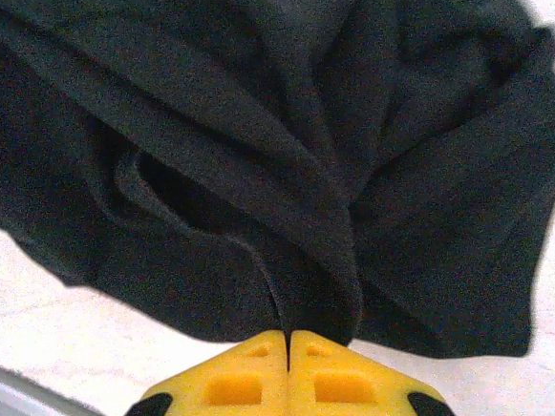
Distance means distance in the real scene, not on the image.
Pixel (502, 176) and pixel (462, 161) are 1.0 inches apart.
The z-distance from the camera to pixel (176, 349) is 7.9 inches.
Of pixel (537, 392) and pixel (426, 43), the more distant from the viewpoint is pixel (537, 392).
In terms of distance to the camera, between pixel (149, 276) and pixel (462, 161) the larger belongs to pixel (149, 276).
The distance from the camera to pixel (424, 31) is 5.1 inches.
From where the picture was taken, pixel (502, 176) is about 5.8 inches away.
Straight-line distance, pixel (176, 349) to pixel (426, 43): 7.3 inches.
